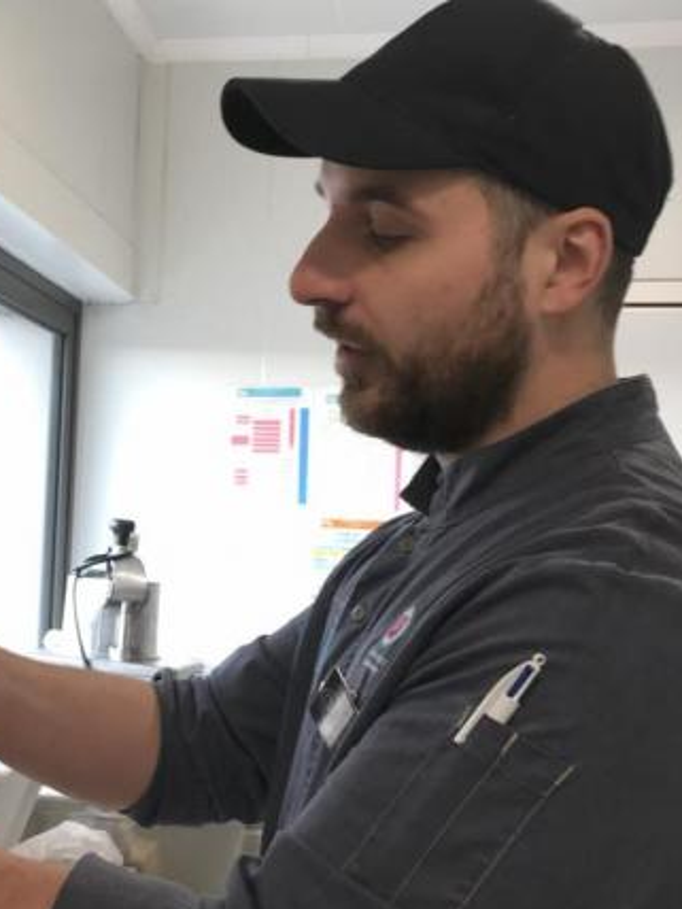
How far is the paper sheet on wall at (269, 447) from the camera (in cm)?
341.4
